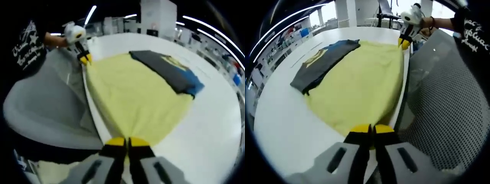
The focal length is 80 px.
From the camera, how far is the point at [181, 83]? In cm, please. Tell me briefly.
18.5 cm or so.

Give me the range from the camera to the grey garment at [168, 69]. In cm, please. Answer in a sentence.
The camera is 23.5 cm from the grey garment at [168, 69].

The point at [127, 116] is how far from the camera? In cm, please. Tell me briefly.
About 13.7 cm from the camera.

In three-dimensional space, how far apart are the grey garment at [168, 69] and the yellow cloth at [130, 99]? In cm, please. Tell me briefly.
18.9 cm or so.

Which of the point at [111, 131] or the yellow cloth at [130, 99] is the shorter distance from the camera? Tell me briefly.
The point at [111, 131], by the look of it.

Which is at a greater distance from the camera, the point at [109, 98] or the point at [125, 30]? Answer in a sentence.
The point at [125, 30] is the more distant one.

